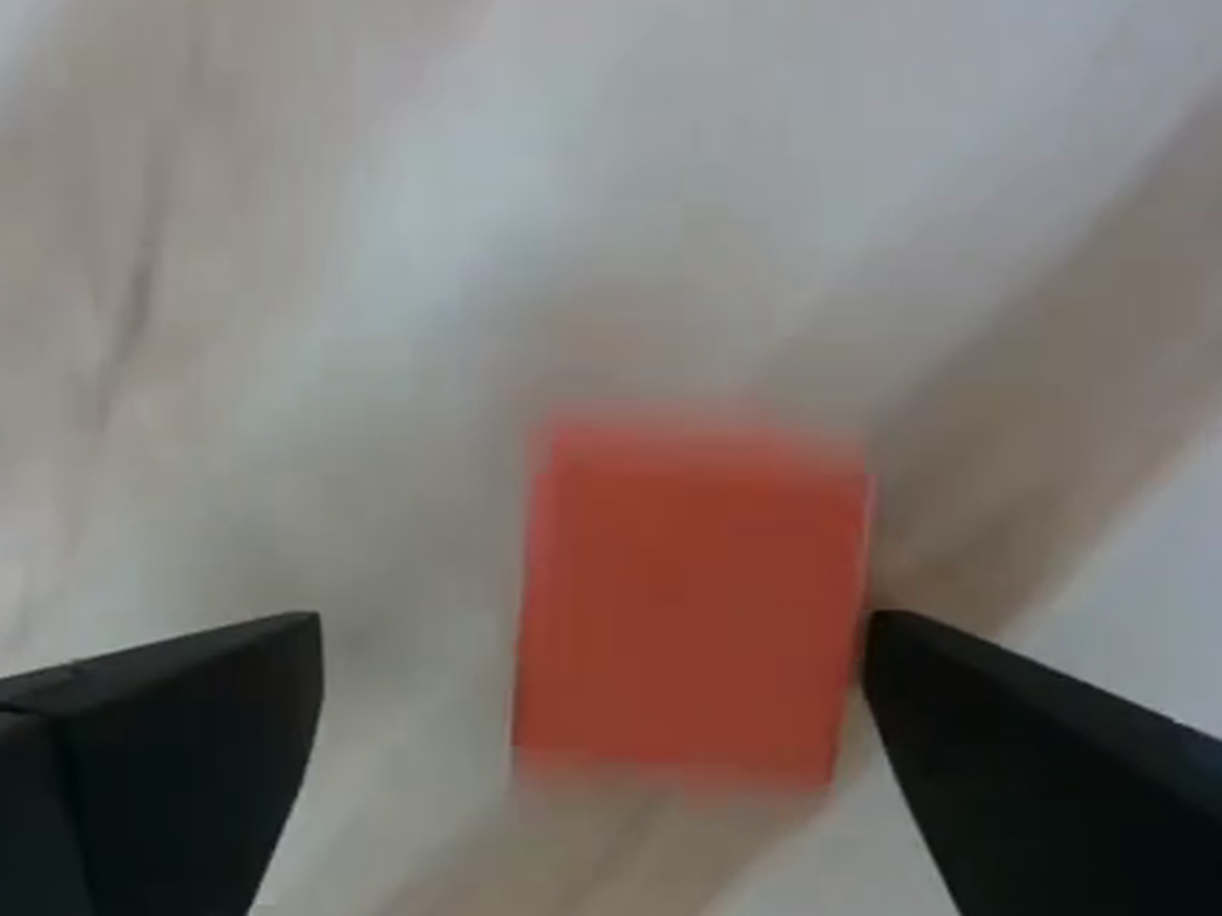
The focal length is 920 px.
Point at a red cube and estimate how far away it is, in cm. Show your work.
Location: (690, 633)
Edge pixels: (523, 584), (862, 618)
Apparent size = √((862 - 523)² + (618 - 584)²) = 341 px
Physical size ≈ 3.6 cm
Depth = focal length · physical size / apparent size = 920 · 3.6 / 341 = 9.7 cm
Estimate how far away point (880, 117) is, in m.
0.10
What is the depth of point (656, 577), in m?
0.10
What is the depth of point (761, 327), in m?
0.11
